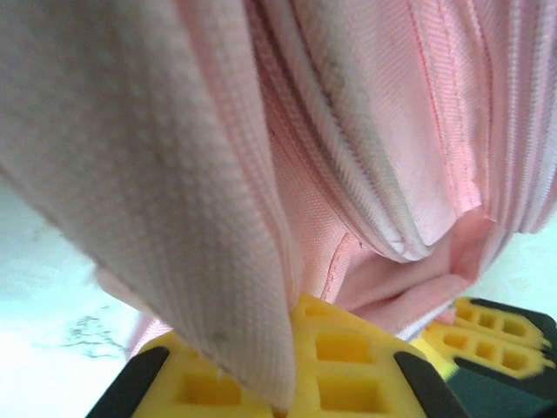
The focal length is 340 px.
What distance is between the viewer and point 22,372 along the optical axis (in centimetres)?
10.3

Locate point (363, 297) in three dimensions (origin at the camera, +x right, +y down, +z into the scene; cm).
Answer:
(3.7, 3.8, 14.3)

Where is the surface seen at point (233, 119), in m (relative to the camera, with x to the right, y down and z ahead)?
(-0.006, -0.013, 0.049)

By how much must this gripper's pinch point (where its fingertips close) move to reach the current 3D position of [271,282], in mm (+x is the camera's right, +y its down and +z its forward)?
(-2, -18, -39)

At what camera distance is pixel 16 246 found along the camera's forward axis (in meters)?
0.09

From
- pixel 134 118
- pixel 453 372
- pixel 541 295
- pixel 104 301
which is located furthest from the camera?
pixel 541 295

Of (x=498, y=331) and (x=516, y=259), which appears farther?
(x=516, y=259)

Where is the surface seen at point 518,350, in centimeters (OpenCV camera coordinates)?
(11.1, 6.5, 15.4)

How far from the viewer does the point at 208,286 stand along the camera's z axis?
5.0 cm

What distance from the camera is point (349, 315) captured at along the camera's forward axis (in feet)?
0.26

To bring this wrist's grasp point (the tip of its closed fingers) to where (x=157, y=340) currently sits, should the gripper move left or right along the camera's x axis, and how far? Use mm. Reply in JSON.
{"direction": "left", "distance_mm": 25}

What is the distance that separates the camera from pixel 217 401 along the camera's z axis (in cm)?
6.0

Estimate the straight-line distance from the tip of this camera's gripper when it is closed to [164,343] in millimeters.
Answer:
38

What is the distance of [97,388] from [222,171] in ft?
0.40

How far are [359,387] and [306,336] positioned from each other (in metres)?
0.01

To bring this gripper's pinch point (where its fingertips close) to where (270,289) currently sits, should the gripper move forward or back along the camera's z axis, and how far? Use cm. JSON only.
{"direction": "back", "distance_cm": 4.0}

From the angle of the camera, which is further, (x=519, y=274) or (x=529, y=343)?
(x=519, y=274)

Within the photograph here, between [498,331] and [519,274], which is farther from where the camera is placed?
[519,274]

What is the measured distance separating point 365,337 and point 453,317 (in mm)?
137

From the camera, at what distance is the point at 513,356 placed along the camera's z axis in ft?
0.50

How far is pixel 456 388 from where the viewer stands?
6.31 inches

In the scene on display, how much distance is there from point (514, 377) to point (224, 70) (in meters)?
0.17

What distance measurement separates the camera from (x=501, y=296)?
559 mm

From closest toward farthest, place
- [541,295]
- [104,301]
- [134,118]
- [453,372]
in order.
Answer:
1. [134,118]
2. [104,301]
3. [453,372]
4. [541,295]

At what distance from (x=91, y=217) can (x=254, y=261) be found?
0.079 feet

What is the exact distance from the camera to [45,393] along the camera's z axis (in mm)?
111

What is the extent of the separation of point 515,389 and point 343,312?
0.381 ft
